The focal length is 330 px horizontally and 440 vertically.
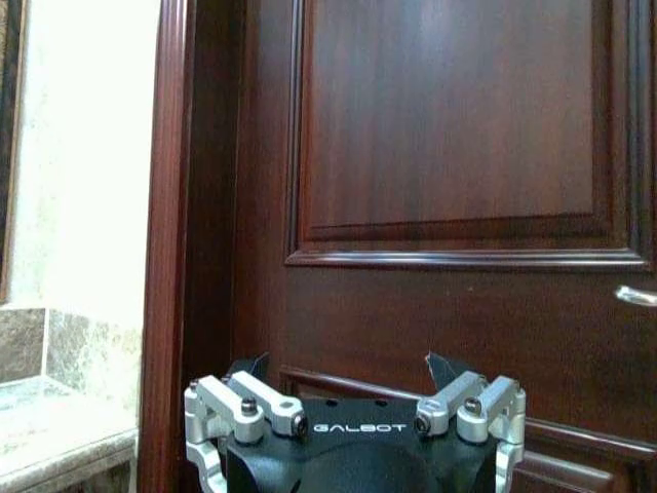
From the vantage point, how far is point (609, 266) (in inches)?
13.40

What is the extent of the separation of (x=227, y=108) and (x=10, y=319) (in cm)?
56.0

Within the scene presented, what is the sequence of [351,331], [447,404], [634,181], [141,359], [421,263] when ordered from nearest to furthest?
1. [447,404]
2. [634,181]
3. [421,263]
4. [351,331]
5. [141,359]

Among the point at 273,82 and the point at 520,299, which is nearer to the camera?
the point at 520,299

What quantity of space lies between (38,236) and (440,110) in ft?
2.79

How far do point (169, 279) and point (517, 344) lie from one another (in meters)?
0.49

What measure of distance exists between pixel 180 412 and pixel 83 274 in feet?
1.19

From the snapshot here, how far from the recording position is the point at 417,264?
44.4 cm

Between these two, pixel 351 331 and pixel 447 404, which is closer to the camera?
pixel 447 404

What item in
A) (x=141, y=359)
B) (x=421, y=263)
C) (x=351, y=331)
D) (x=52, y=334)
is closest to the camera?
(x=421, y=263)

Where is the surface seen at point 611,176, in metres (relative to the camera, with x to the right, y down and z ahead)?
(0.284, -0.058, 0.344)

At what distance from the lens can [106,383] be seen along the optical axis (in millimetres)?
592

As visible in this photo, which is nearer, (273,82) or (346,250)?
(346,250)

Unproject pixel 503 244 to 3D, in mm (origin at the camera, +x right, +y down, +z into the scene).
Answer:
(198, -6, 393)

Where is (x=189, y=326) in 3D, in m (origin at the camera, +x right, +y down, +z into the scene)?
(-0.231, 0.090, 0.536)

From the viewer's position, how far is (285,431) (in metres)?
0.13

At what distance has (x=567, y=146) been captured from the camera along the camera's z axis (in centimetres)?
36.4

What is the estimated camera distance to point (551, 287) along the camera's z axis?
365 millimetres

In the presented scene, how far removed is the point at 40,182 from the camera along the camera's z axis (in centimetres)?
73.9

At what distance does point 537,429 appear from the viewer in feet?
1.19

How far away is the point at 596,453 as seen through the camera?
0.34 metres

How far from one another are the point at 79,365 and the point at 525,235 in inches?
30.55

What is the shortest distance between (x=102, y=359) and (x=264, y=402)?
2.022 feet
